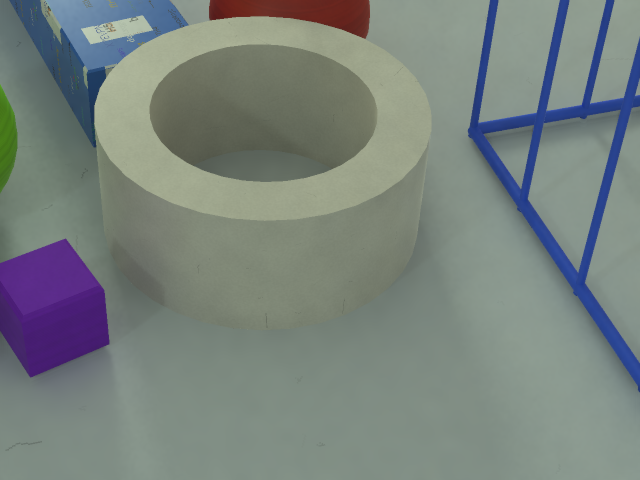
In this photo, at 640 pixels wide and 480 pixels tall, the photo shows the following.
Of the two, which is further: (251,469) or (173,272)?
(173,272)

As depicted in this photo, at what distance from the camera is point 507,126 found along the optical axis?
1.613 ft

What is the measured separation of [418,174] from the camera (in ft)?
1.341

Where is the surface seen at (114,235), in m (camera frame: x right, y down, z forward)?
(-0.069, -0.002, 0.420)

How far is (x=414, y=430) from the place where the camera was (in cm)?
38.3

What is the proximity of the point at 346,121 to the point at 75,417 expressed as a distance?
0.147 meters

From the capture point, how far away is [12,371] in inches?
15.44

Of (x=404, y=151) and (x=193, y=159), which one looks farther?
(x=193, y=159)

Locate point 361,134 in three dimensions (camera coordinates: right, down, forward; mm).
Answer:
(15, -37, 446)

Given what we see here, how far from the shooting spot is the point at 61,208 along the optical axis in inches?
17.69

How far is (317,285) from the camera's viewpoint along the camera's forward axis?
40.1 centimetres

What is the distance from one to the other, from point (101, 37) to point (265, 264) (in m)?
0.130

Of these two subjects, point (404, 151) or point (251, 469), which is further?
point (404, 151)

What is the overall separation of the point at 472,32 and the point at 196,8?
0.397ft

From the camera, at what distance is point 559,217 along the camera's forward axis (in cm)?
45.9

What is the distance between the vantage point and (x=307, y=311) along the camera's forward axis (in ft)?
1.339

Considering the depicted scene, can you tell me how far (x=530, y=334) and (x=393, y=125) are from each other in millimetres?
83
